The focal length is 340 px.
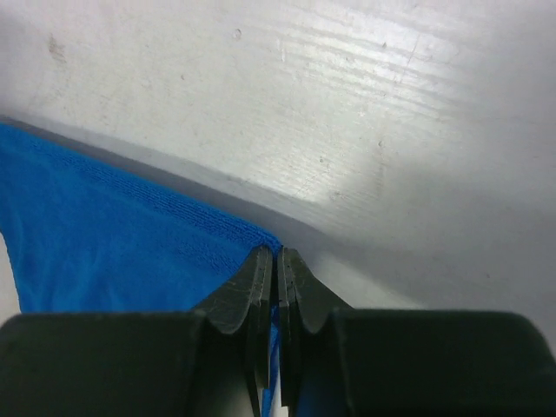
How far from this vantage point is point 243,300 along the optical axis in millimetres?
86

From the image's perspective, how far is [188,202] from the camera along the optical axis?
0.604ft

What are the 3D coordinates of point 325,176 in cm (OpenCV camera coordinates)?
(2.2, -1.4, 15.3)

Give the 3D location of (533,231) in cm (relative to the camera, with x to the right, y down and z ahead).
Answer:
(9.1, 0.9, 12.0)

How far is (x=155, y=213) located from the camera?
0.203 meters

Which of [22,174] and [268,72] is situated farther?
[22,174]

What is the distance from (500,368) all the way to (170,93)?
0.610 ft

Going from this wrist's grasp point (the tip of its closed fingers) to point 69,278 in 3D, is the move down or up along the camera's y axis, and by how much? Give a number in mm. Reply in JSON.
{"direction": "down", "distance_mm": 41}

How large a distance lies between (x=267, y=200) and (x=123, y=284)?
13.8 centimetres

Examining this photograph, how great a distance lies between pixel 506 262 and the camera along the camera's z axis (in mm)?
127

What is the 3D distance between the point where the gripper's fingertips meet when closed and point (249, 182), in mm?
41

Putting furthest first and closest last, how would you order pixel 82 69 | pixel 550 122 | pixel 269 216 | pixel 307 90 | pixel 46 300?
pixel 46 300 > pixel 82 69 > pixel 269 216 > pixel 307 90 > pixel 550 122

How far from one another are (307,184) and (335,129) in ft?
0.094

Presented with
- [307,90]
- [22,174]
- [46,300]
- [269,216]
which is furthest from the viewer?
[46,300]

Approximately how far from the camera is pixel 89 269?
0.855ft

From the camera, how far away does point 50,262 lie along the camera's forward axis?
29.2 centimetres

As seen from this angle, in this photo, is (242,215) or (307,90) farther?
(242,215)

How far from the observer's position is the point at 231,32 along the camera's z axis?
0.155m

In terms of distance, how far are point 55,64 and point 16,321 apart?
24.8 cm

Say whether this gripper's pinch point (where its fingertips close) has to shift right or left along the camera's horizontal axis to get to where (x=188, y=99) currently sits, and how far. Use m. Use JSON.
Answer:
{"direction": "left", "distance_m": 0.043}

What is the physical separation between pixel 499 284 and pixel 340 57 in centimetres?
10.8

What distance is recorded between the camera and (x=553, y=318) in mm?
124

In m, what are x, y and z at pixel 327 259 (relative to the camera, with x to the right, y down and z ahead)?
(0.025, 0.025, 0.164)

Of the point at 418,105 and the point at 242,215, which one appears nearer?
the point at 418,105

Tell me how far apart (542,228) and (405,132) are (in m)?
0.058

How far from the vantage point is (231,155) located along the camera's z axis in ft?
0.572

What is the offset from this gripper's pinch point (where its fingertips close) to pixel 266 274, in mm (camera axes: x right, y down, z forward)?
(0, 3, -37)
